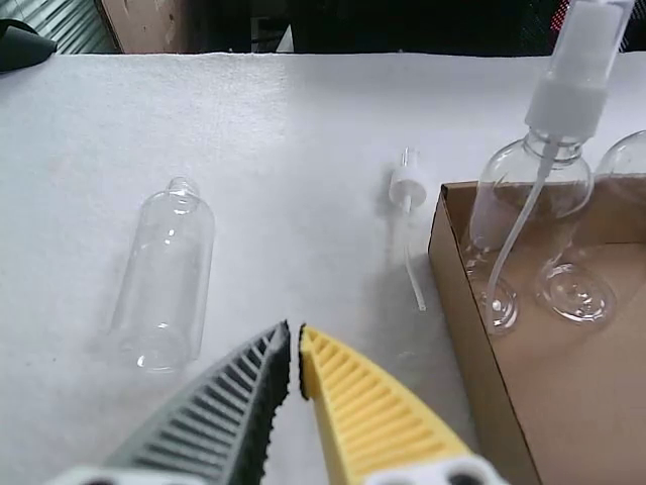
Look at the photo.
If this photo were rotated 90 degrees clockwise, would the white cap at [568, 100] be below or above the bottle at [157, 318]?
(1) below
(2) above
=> (1) below
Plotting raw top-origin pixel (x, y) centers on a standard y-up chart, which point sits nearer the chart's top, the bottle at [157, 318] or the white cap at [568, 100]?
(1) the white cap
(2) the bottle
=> (2) the bottle
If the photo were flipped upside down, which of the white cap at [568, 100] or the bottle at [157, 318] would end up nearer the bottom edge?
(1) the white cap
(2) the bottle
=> (1) the white cap
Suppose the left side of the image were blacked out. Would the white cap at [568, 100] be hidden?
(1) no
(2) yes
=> (1) no
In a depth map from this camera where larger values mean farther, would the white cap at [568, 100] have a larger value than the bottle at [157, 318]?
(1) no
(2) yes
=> (1) no
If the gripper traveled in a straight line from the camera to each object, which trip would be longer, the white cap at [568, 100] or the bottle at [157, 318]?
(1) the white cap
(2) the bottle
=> (2) the bottle
